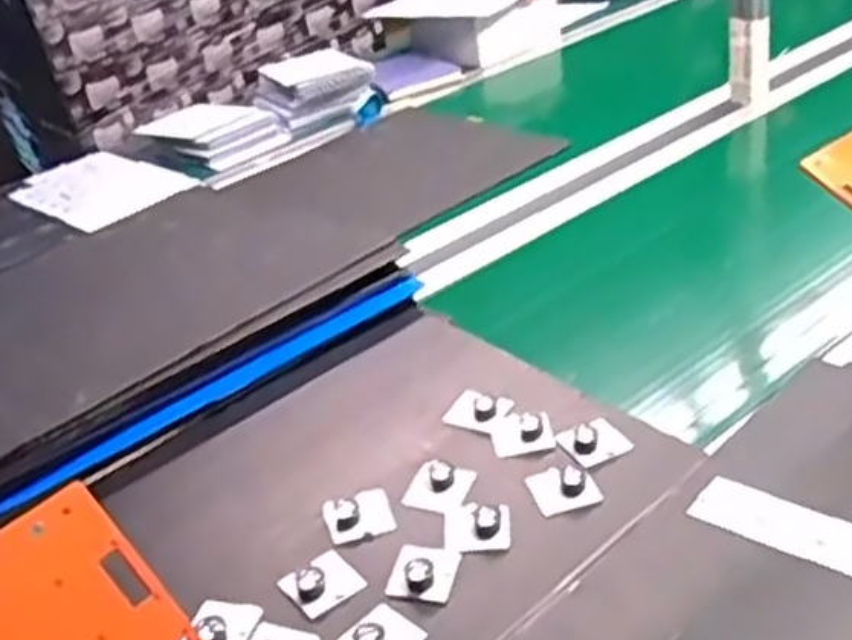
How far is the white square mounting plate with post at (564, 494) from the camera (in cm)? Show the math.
Endpoints: (532, 497), (594, 480)
True size ≈ 5.2 cm
Size in pixels = sqrt((594 - 532)^2 + (497 - 480)^2) = 64 px
Focal length ≈ 1030 px
Depth = focal length * true size / size in pixels = 1030 * 5.2 / 64 = 83.7 cm
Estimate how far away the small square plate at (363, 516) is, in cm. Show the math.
Endpoints: (326, 526), (391, 508)
True size ≈ 5.3 cm
Size in pixels = sqrt((391 - 326)^2 + (526 - 508)^2) = 67 px
Depth = focal length * true size / size in pixels = 1030 * 5.3 / 67 = 81.5 cm
